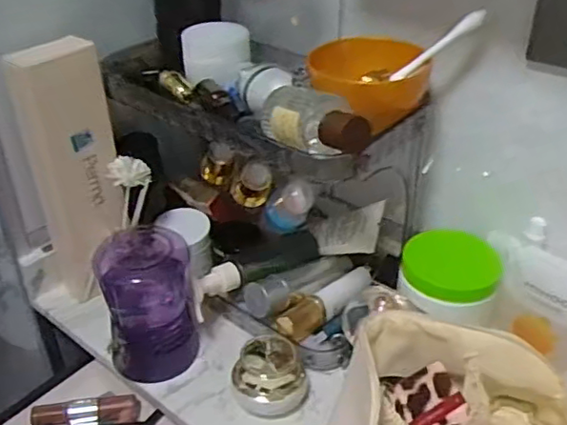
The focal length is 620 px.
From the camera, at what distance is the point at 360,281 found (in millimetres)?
664

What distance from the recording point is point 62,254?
68.2 cm

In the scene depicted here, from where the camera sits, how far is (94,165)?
2.073 feet

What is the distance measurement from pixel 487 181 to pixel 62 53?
41.8 centimetres

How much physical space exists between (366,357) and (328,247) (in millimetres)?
203

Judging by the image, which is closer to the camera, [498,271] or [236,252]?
[498,271]

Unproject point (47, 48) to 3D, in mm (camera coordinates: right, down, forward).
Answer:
(-221, -154, 571)

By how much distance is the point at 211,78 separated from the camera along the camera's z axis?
1.960 feet

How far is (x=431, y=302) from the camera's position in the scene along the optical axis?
0.586m

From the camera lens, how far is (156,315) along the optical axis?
23.28 inches

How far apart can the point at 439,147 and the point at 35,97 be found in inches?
15.12

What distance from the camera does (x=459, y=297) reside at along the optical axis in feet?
1.950

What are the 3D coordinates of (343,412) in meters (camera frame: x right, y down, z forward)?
(0.050, 0.168, 0.520)

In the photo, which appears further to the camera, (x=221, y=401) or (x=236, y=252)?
(x=236, y=252)

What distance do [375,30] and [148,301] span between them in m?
0.339

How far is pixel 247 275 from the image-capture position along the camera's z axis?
0.639 m

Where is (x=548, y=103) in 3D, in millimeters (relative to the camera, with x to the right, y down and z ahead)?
(222, -91, 524)

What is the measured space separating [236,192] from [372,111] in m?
0.226

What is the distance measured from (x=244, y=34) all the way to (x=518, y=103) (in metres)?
0.269

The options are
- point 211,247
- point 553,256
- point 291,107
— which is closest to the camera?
point 291,107

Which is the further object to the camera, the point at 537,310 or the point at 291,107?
the point at 537,310

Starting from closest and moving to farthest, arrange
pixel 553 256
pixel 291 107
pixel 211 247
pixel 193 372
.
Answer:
pixel 291 107 < pixel 553 256 < pixel 193 372 < pixel 211 247

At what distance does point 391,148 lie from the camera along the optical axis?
1.719 ft
